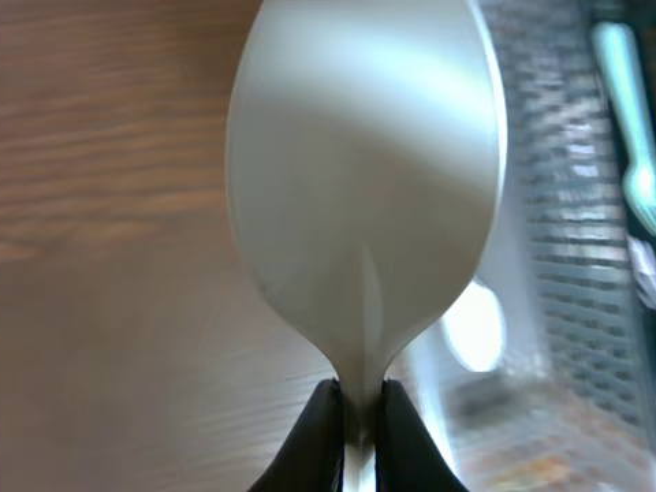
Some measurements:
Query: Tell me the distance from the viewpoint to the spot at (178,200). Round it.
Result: 12 inches.
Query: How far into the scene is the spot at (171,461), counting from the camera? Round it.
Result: 12 inches.
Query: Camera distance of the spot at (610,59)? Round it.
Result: 12 inches.
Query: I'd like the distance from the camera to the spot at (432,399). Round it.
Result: 12 inches.
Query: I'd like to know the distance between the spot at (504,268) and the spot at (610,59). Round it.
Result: 7 inches.
